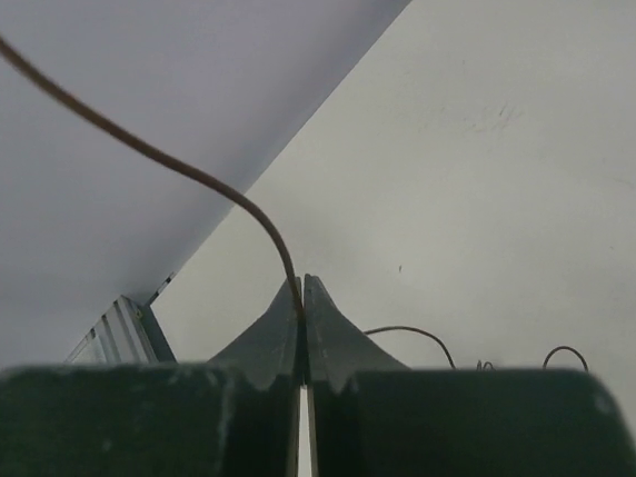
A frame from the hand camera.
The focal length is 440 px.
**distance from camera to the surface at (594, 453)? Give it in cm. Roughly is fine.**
About 3cm

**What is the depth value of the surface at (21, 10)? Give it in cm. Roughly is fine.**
About 46cm

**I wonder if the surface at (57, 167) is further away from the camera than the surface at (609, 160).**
Yep

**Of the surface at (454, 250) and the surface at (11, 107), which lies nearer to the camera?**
The surface at (454, 250)

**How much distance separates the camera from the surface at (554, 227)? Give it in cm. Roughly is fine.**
About 38cm

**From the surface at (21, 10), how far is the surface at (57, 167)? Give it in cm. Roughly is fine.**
About 18cm

